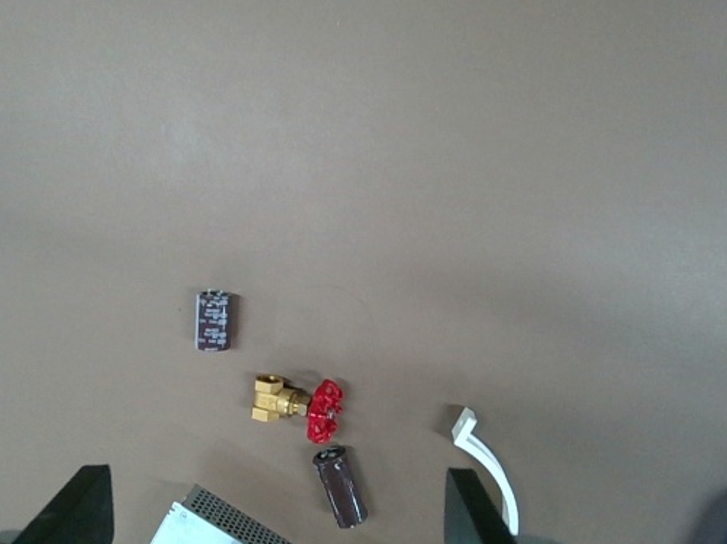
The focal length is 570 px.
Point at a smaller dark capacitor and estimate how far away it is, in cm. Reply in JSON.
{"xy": [212, 320], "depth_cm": 46.4}
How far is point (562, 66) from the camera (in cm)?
43.2
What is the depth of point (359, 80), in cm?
45.2
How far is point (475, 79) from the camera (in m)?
0.441
